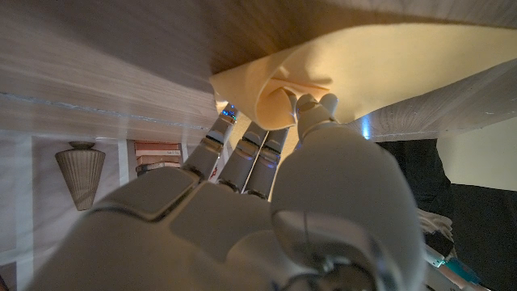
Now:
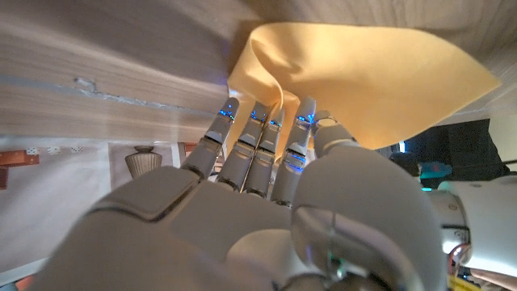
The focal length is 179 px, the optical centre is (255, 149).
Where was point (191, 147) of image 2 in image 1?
[142, 147]
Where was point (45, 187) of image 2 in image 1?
out of view
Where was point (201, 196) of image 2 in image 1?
on the gripper
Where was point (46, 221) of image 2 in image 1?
out of view
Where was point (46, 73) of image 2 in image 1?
out of view
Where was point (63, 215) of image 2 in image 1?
out of view
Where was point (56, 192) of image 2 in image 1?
out of view
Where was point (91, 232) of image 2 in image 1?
on the gripper
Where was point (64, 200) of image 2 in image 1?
out of view
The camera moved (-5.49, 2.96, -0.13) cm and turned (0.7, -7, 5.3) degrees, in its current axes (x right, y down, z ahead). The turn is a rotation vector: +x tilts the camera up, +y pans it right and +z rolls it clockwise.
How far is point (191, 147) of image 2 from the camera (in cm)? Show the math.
In image 1: (142, 147)
Lens distortion: small
Without the rotation = (142, 147) rotated by (-0.7, 7, -5.3) degrees = (171, 158)
Shift in x = 171 - 191 = -20 px
Pixels from centre = 171 - 255 = -84 px
Depth = (focal length × move right - pixels from centre × move ahead) / shift = (179 × (-5.49) - (-84) × (-0.13)) / (-20) = (-982.71 - 10.92) / (-20) = -993.63 / (-20) = 49.7 cm
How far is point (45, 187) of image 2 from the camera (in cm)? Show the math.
In image 1: out of view, so can't triangulate
Estimated depth ≈ 30.7 cm
